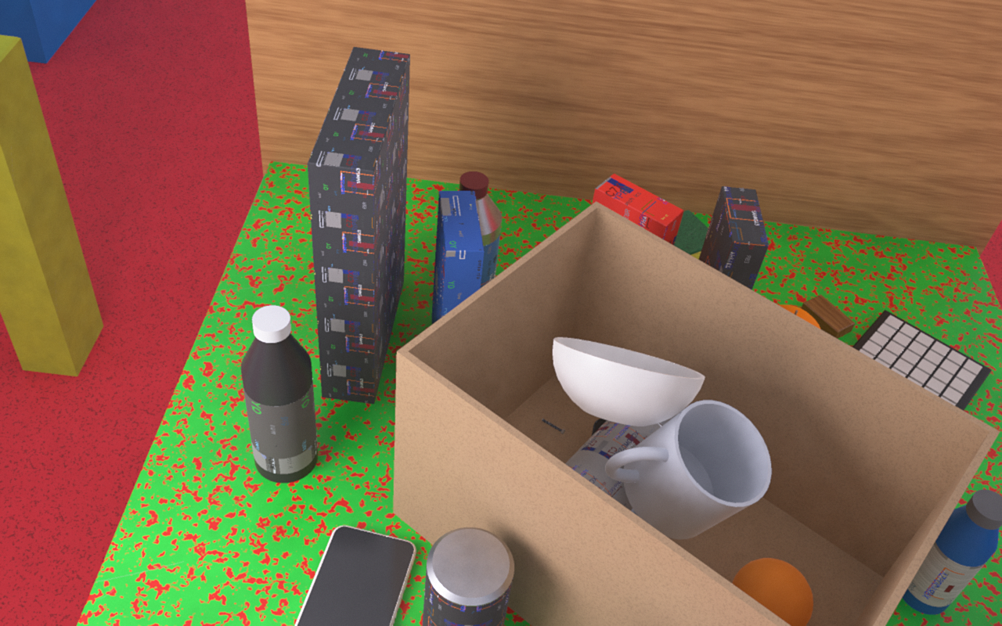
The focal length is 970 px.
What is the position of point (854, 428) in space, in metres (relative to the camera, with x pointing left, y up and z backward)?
(-0.298, -0.097, -0.819)

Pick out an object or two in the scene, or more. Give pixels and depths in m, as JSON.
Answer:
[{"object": "bottle", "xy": [956, 553], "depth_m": 0.805}, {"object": "can", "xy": [467, 579], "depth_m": 0.716}]

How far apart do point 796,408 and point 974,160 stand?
1.669ft

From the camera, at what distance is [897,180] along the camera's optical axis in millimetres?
1186

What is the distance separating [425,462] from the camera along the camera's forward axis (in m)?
0.800

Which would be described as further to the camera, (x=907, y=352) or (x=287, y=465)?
(x=907, y=352)

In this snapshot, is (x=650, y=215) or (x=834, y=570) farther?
(x=650, y=215)

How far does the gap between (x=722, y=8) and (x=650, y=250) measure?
0.344m

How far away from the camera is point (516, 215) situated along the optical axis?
3.967ft

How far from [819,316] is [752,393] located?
27.8cm

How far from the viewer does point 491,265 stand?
3.460ft

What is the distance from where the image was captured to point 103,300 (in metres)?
1.969

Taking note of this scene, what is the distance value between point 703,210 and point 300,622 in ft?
2.375

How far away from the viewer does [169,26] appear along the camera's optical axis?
2723 millimetres

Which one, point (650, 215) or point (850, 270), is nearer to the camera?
point (650, 215)

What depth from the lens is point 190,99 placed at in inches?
97.81

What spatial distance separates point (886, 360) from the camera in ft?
3.495

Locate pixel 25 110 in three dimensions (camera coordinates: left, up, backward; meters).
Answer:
(0.738, 0.314, -1.509)
